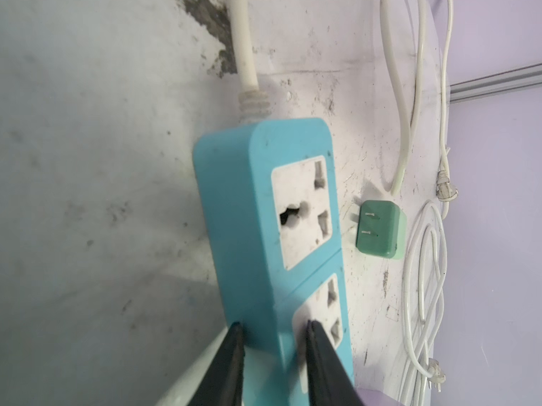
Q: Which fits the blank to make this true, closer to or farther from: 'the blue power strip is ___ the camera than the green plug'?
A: Closer to
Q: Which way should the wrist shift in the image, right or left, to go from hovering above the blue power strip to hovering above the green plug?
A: Right
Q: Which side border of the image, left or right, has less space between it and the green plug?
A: Right
